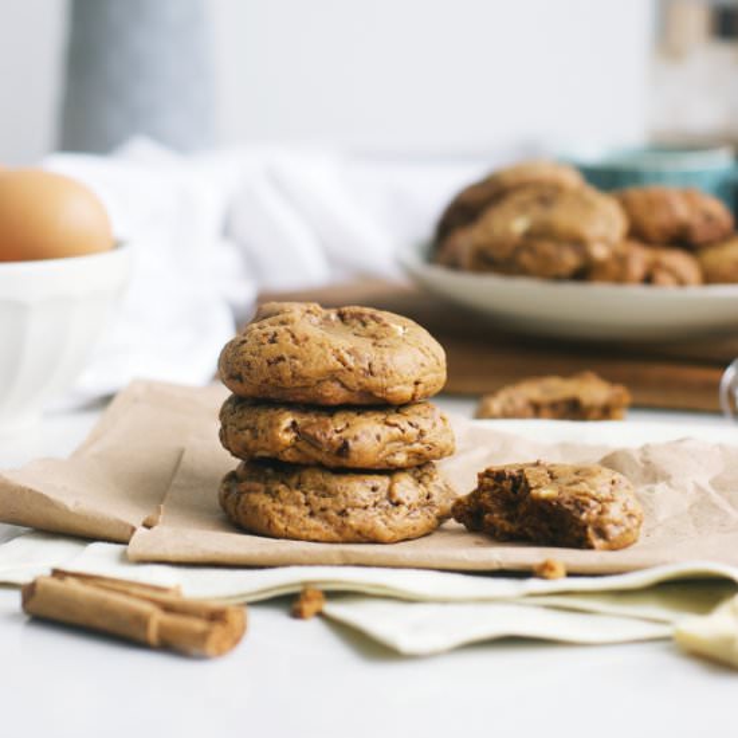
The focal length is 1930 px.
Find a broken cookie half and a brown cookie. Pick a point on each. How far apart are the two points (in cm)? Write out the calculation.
Broken cookie half: at (553, 506), depth: about 60.0 cm
Brown cookie: at (336, 502), depth: about 60.5 cm
Gap across the image: about 6.8 cm
Depth gap = 60.5 - 60.0 = 0.5 cm
Total distance = sqrt(gap across the image^2 + depth gap^2) = sqrt(6.8^2 + 0.5^2) = 6.8 cm
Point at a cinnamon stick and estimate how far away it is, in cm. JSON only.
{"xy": [137, 612], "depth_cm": 55.1}
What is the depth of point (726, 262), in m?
0.90
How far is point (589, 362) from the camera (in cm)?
90.2
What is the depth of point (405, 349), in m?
0.61
